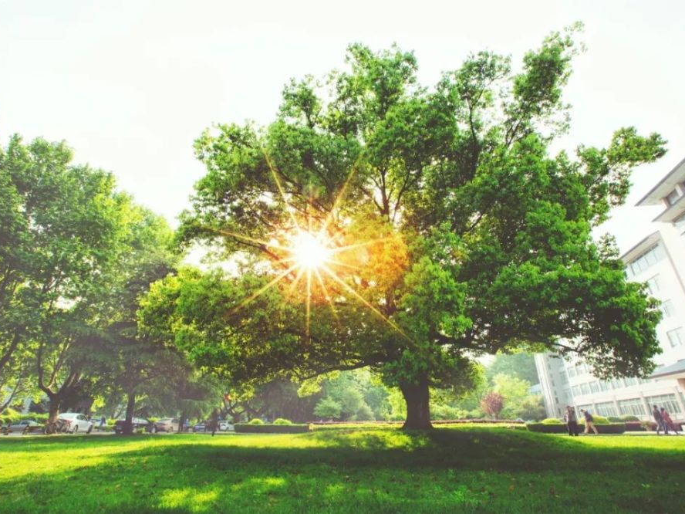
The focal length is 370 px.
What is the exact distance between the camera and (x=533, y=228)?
1240cm

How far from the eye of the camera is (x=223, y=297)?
13.4 m

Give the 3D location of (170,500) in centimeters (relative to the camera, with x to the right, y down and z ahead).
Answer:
(-322, 454, 693)

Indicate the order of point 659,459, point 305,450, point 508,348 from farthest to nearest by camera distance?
point 508,348 → point 305,450 → point 659,459

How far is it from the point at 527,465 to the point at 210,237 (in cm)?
1448

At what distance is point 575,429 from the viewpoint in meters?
23.9

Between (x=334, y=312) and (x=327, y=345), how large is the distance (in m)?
2.26

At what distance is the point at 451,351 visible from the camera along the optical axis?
17060mm

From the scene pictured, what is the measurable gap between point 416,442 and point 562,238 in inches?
362

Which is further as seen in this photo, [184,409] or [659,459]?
[184,409]

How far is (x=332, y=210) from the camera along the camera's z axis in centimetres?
1528

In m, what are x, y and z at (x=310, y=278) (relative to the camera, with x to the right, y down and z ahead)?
(-1.25, 0.85, 14.59)

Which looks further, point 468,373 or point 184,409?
point 184,409

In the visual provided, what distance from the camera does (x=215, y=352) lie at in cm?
1326

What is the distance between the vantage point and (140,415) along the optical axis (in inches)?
1754

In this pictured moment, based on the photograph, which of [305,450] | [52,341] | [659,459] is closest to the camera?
[659,459]

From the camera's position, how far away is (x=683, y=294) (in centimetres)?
4552

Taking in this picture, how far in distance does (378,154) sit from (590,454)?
12376 mm

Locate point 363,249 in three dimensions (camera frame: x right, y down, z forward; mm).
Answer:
(737, -259, 13067)

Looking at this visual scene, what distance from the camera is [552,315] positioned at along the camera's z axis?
40.8 feet

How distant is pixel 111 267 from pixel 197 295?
2022 centimetres

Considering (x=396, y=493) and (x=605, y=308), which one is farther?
(x=605, y=308)

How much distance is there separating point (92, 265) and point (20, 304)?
5016mm
